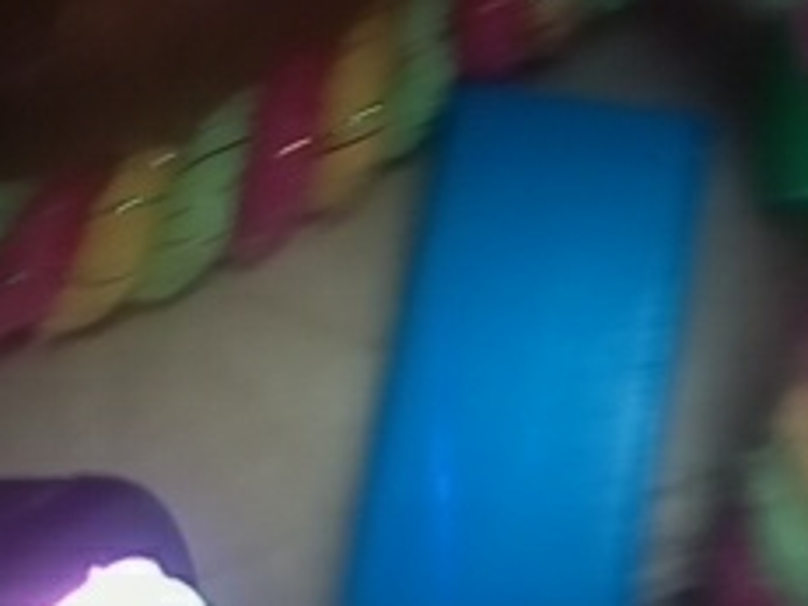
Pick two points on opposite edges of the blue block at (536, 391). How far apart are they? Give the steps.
Actual size ≈ 3.0 cm
Edges: (391, 367), (663, 412)
Apparent size = √((663 - 391)² + (412 - 367)²) = 276 px
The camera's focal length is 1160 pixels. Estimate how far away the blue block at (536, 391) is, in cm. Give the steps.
Depth = focal length × actual size / apparent size = 1160 × 3.0 / 276 = 12.6 cm
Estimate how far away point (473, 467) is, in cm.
12.4
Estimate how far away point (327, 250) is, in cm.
14.6
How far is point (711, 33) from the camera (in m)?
0.143
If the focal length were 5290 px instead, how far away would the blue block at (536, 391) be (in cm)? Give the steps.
Depth = focal length × actual size / apparent size = 5290 × 3.0 / 276 = 57.5 cm
